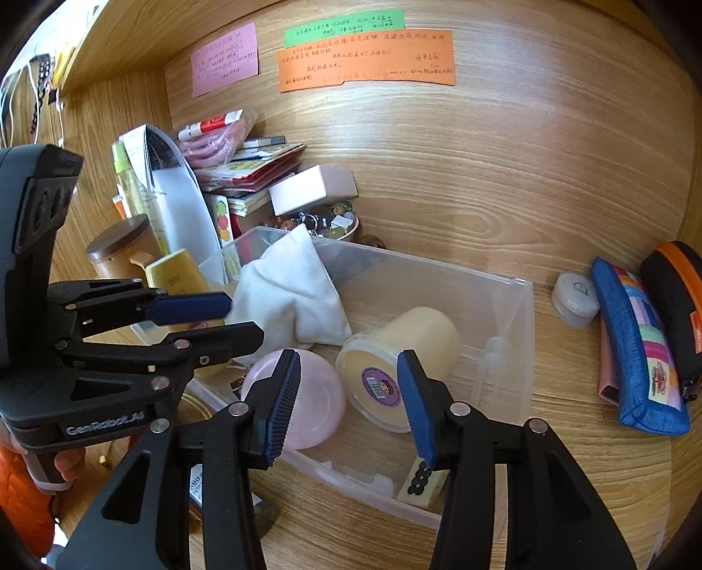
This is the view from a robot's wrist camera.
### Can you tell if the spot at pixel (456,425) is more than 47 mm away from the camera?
Yep.

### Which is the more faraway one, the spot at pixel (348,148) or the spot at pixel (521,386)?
The spot at pixel (348,148).

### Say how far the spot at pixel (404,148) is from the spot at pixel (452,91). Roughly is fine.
85 mm.

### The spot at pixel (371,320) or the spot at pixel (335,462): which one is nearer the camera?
The spot at pixel (335,462).

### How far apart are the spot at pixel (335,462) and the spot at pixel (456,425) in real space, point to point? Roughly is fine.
118 mm.

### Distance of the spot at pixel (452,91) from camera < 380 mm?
Yep.

